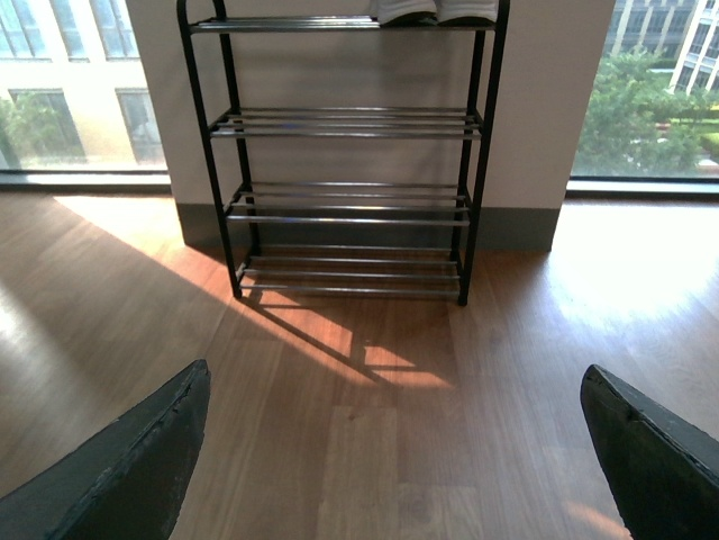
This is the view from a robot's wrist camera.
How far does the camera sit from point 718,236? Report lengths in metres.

roughly 1.147 m

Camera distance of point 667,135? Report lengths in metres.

roughly 1.289 m

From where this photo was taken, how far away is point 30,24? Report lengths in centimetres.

roughly 120.9 cm

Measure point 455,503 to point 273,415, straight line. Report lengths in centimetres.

roughly 30.2 cm

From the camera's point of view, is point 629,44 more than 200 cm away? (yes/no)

no

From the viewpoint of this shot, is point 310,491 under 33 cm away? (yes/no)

no

